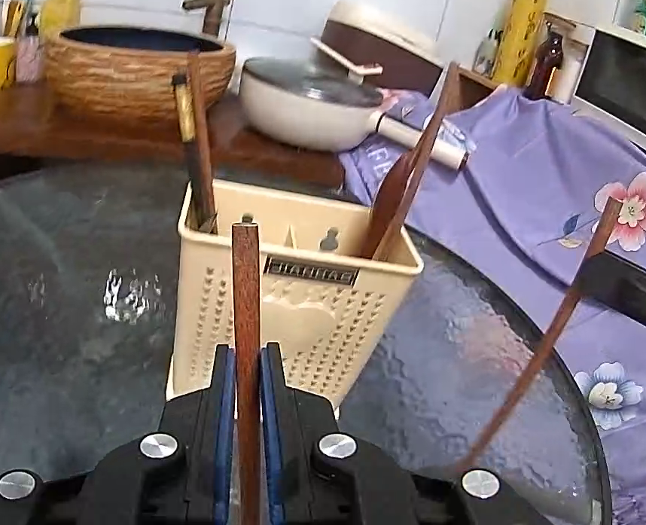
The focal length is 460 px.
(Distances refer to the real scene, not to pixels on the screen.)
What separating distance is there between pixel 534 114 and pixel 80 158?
38.64 inches

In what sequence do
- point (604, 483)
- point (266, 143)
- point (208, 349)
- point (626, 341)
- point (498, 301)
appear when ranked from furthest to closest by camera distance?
1. point (266, 143)
2. point (626, 341)
3. point (498, 301)
4. point (604, 483)
5. point (208, 349)

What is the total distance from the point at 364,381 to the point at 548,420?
0.675 feet

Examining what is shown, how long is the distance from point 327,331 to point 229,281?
0.071m

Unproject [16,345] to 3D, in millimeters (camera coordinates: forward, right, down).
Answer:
(308, -243, 71)

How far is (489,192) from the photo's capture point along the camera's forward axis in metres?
0.837

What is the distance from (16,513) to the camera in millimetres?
56

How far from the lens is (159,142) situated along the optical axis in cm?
70.9

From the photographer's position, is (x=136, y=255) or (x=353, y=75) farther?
(x=353, y=75)

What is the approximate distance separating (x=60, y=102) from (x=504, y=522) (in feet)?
3.157

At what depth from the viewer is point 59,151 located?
0.651m

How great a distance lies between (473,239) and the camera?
0.817 m

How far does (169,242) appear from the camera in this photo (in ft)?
1.618

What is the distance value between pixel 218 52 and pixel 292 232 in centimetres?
59.8

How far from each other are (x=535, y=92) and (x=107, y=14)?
1.080m

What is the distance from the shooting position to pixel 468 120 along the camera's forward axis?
1.084 metres

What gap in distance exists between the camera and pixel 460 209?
83.4 centimetres

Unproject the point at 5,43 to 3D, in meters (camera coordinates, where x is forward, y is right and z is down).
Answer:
(0.744, -0.674, -0.478)

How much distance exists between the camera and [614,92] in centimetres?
86.7

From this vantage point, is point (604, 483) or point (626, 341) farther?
point (626, 341)

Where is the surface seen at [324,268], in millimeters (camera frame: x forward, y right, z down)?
(255, 1, 3)

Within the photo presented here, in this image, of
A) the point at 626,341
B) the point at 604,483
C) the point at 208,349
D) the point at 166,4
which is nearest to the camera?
the point at 208,349

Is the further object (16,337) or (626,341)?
(626,341)
